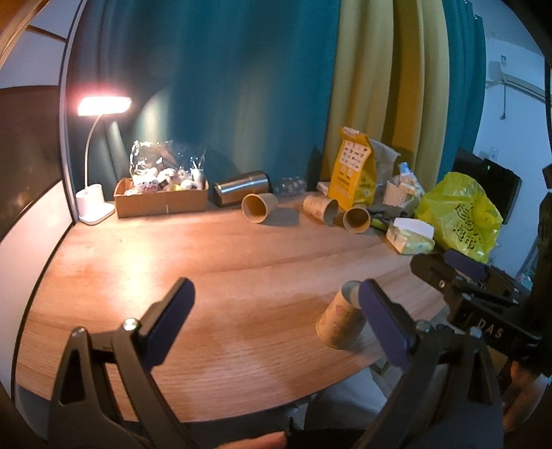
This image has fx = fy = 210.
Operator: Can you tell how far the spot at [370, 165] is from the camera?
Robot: 57.5cm
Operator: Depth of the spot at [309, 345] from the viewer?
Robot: 25.6cm
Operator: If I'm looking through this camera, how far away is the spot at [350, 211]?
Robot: 54.5cm
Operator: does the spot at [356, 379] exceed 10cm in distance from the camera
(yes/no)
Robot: Yes
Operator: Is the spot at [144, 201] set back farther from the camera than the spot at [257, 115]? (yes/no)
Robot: No
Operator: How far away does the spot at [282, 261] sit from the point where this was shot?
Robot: 41.2cm
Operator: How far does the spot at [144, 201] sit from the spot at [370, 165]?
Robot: 63.6cm
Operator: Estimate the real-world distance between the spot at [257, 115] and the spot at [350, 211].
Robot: 38.4cm
